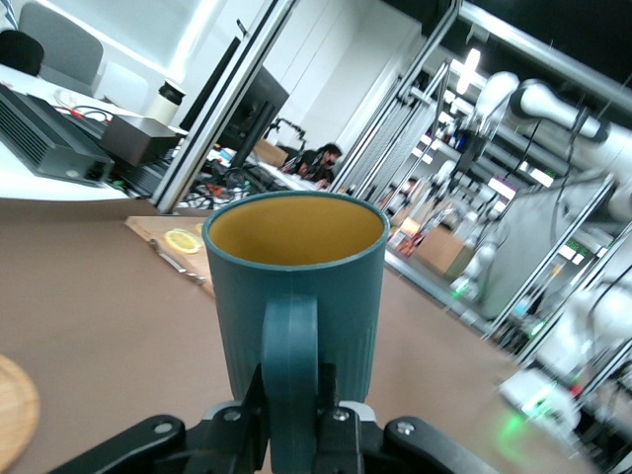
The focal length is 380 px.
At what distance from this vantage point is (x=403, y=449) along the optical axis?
0.102 m

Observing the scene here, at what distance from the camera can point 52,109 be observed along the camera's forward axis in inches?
29.45

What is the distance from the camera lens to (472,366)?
1171 mm

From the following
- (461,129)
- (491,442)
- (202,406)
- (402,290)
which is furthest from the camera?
(402,290)

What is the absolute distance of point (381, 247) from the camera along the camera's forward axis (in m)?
0.144

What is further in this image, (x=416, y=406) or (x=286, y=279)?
(x=416, y=406)

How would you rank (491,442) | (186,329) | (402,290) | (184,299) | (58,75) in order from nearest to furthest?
(186,329), (184,299), (491,442), (402,290), (58,75)

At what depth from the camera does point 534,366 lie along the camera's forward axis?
1.085 m

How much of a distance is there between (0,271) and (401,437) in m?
0.448

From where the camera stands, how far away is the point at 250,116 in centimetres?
138.1

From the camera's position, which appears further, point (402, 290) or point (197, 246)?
point (402, 290)

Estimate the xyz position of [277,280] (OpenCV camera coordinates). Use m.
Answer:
(-0.014, 0.013, 0.126)

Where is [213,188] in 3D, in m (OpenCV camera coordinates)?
(-0.316, -0.159, 1.148)

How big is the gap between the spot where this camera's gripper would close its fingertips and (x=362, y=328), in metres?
0.044

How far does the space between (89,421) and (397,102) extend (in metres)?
1.985

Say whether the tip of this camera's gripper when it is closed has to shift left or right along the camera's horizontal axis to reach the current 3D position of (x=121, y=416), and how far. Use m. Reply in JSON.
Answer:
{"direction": "left", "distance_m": 0.158}

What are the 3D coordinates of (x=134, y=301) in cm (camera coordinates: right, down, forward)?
(-22.9, 7.5, 47.4)

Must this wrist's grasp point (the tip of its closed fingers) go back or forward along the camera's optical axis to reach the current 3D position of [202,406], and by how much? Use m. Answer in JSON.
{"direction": "forward", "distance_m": 0.225}

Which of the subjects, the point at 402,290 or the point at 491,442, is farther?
the point at 402,290

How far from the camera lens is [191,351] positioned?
0.454 m

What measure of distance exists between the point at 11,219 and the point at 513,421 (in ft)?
3.591

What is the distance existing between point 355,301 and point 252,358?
1.80 inches

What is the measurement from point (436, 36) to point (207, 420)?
201.9 cm

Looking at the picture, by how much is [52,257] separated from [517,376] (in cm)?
117.0

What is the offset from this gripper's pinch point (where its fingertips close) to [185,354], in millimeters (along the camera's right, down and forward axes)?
(-145, 69, 279)

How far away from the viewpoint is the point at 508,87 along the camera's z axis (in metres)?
1.062

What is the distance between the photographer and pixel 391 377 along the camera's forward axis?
734mm
